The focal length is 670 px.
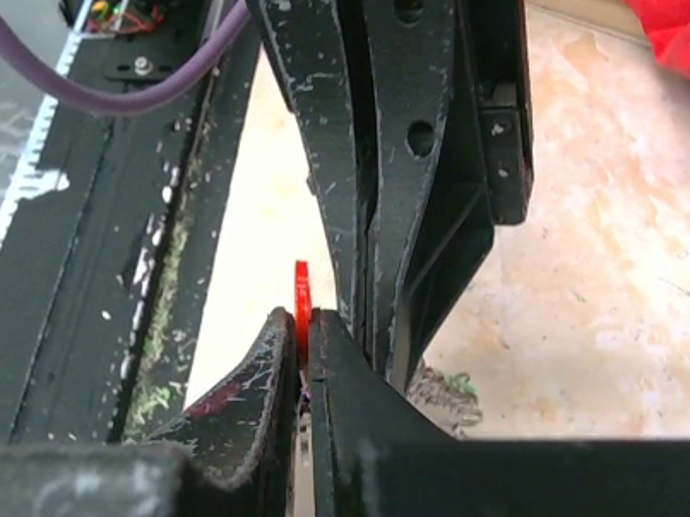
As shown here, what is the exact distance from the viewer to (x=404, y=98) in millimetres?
170

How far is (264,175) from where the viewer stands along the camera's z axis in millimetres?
469

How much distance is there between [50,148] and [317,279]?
0.773 feet

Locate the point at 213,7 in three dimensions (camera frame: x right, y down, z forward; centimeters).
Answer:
(-10.9, -20.8, 54.4)

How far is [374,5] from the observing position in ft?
0.52

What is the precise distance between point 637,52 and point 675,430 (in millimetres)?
265

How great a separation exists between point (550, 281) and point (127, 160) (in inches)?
12.05

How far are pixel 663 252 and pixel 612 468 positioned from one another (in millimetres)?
415

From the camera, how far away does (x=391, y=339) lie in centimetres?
18.3

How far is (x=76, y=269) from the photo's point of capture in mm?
449

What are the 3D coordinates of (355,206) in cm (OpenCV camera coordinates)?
(0.3, -1.4, 18.2)

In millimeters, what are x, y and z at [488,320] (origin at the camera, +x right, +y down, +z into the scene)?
(85, 37, 404)

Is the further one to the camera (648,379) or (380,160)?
(648,379)

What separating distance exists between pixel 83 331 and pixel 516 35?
34.4cm

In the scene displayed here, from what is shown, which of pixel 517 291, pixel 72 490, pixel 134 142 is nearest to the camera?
pixel 72 490

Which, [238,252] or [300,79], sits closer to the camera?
[300,79]

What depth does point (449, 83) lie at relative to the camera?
166 millimetres

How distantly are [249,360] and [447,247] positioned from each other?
11.9cm

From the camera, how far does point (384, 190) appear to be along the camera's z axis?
0.18 meters

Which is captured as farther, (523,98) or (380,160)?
(523,98)

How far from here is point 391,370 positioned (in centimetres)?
18.4

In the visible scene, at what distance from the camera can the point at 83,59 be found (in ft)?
1.75

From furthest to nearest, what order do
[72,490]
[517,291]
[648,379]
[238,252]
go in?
[238,252] → [517,291] → [648,379] → [72,490]
